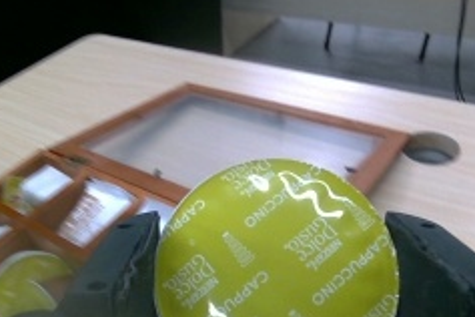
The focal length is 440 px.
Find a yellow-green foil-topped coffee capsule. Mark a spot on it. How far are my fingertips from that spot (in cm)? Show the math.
Where the fingertips would meet: at (268, 243), depth ~ 11.2 cm
Yellow-green foil-topped coffee capsule: at (277, 279), depth ~ 8.4 cm
Ahead = object depth - fingertip depth = 8.4 - 11.2 = -2.8 cm
Right of the fingertips ~ 0.0 cm
Down from the fingertips ~ 0.5 cm
Total distance = sqrt(ahead**2 + right**2 + down**2) = sqrt((-2.8)**2 + 0.0**2 + 0.5**2) = 2.8 cm
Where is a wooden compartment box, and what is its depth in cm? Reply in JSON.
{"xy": [351, 147], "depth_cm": 38.7}
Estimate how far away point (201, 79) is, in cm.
54.4
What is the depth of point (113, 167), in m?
0.354
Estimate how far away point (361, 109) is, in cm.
44.8
